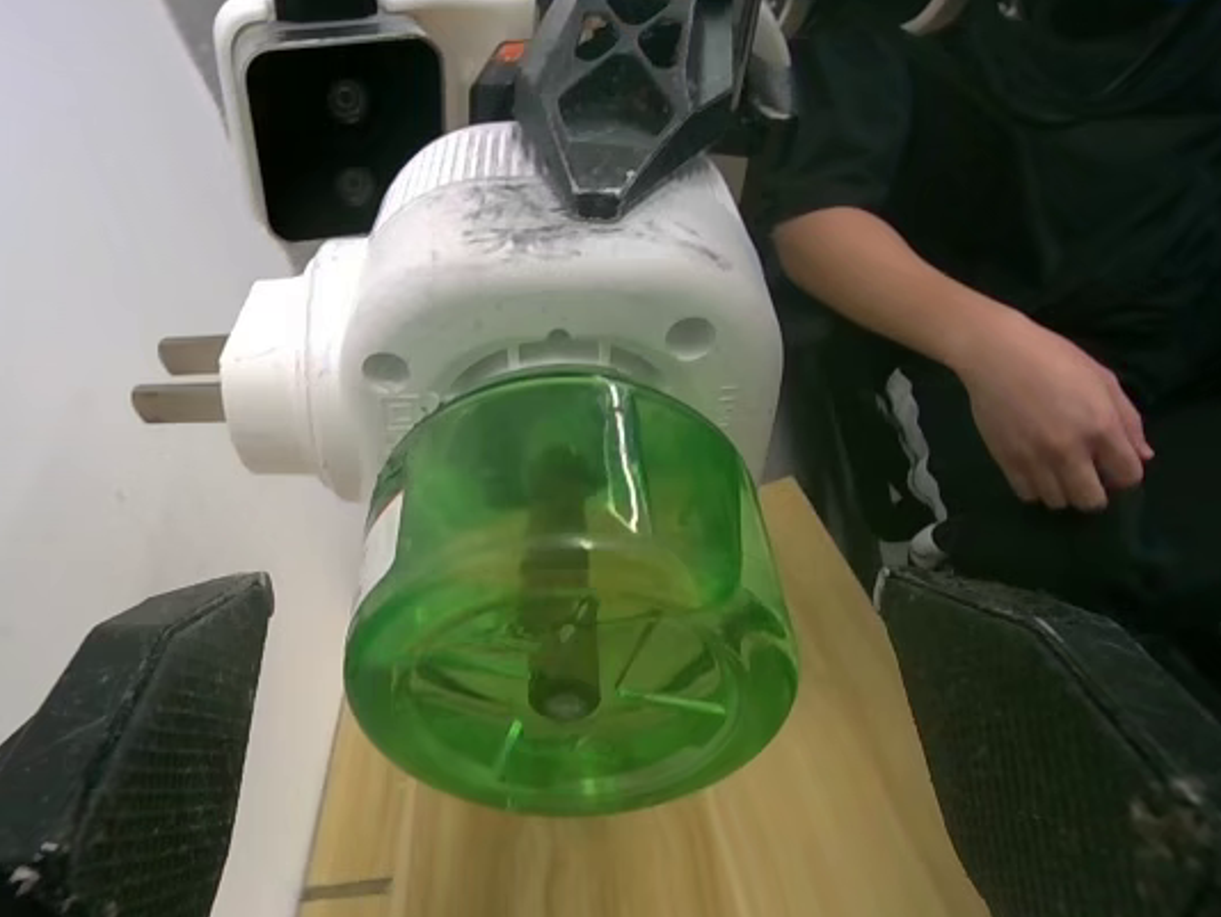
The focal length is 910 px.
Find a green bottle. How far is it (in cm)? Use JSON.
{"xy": [575, 646], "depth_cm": 9.0}
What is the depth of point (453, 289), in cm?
9.8
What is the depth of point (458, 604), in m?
0.087
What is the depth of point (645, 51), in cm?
11.4
